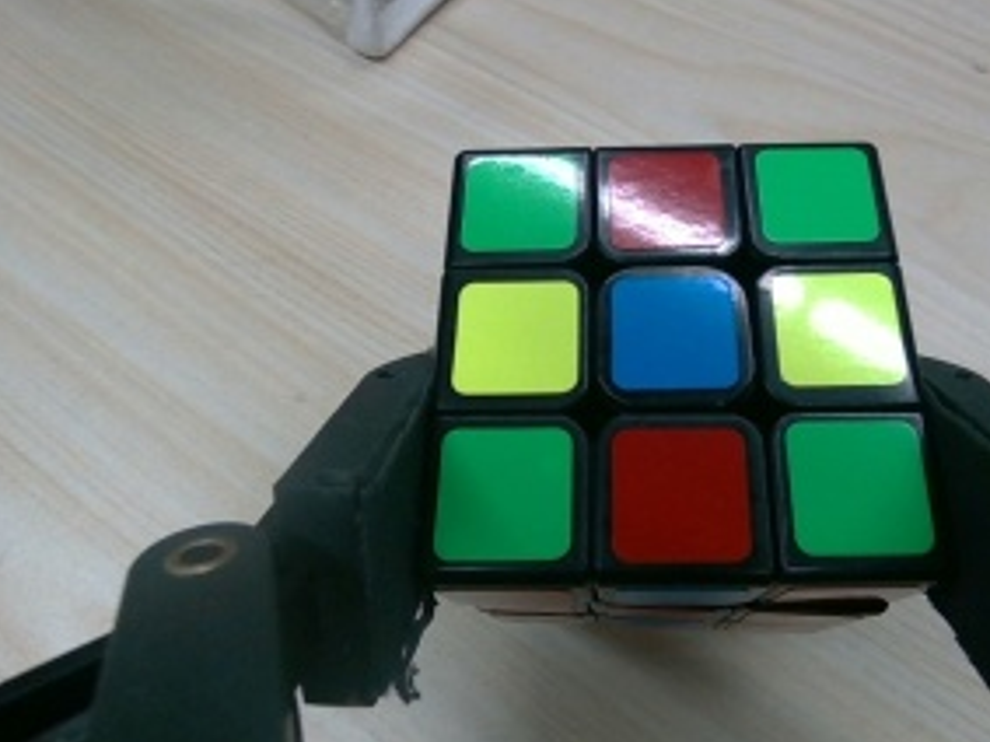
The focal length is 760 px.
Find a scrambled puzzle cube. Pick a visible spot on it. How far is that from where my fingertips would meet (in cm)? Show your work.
Where the fingertips would meet: pixel (660, 397), depth ≈ 11.2 cm
Scrambled puzzle cube: pixel (680, 435), depth ≈ 8.2 cm
Forward = object depth - fingertip depth = 8.2 - 11.2 = -3.0 cm
Right of the fingertips ≈ 0.0 cm
Down from the fingertips ≈ 0.2 cm
Straight-line distance = √(forward² + right² + down²) = √((-3.0)² + 0.0² + 0.2²) = 3.0 cm
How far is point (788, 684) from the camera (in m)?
0.143
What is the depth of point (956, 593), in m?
0.079
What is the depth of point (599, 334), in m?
0.087
